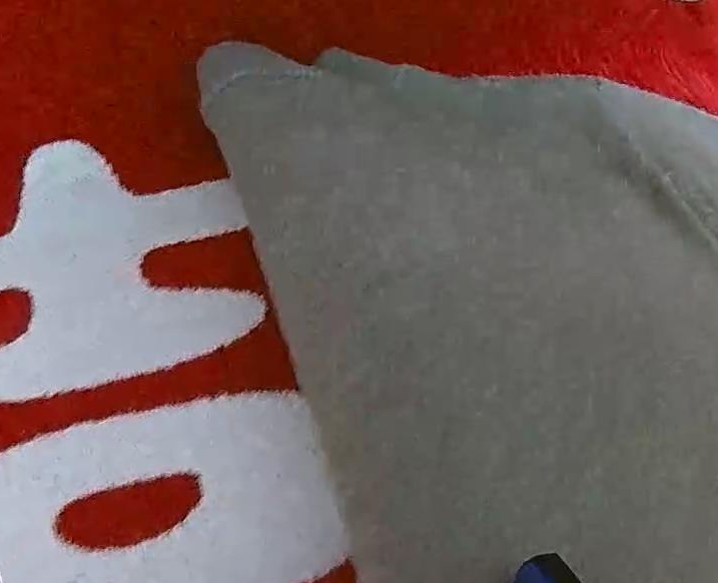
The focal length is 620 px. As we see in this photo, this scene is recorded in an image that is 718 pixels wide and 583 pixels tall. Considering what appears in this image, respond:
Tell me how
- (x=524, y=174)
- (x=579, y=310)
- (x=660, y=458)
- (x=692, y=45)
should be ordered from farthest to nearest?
(x=692, y=45) → (x=524, y=174) → (x=579, y=310) → (x=660, y=458)

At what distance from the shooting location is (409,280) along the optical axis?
7.03 inches

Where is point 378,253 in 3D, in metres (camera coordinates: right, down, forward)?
(0.006, -0.011, 0.183)

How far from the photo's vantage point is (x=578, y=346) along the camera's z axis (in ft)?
0.563

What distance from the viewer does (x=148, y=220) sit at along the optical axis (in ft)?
0.680

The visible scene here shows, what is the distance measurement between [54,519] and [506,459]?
0.128 metres

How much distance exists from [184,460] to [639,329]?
0.467 ft

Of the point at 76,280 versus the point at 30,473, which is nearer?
the point at 30,473

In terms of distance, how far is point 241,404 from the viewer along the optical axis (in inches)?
7.03

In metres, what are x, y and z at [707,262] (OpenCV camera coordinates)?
(0.125, -0.014, 0.196)

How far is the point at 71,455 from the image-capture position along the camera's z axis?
0.165 m

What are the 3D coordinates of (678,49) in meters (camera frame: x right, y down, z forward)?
(0.182, -0.139, 0.296)

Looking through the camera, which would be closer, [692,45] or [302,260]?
[302,260]

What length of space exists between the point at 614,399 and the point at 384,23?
16.0 centimetres

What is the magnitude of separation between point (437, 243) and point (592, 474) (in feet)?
0.263

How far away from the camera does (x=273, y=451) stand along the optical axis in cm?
17.3

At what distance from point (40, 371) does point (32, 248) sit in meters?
0.050

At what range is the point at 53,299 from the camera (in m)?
0.189

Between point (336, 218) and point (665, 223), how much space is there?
0.118 metres

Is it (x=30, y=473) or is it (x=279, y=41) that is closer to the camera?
(x=30, y=473)

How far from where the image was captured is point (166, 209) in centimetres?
21.0

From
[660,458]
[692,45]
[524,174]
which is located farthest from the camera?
[692,45]

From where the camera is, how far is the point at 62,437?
167 millimetres
